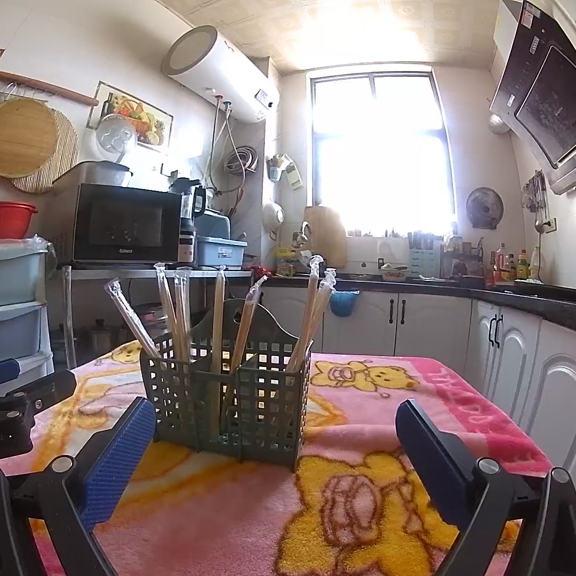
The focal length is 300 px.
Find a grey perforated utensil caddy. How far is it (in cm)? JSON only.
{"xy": [263, 426], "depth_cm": 28.1}
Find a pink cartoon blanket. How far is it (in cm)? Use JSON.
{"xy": [217, 543], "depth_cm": 17.4}
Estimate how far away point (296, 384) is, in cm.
26.5
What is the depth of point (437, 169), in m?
1.84
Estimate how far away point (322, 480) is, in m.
0.26
